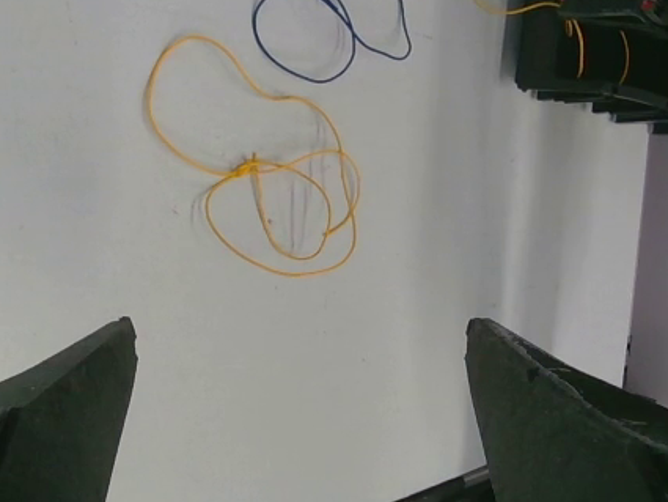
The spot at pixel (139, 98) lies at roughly 35.2 centimetres from the camera.
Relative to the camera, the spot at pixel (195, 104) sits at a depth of 37.5 centimetres.
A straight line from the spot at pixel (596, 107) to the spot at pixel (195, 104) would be 43.3 centimetres long.
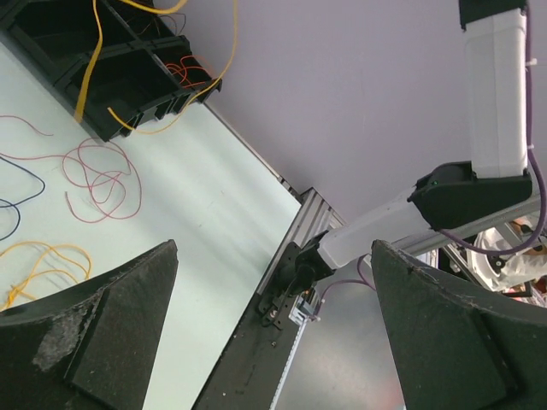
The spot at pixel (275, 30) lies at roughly 71.6 centimetres from the camera.
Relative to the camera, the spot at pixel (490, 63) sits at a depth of 35.9 centimetres.
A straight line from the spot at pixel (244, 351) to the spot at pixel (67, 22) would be 68.1 centimetres long.
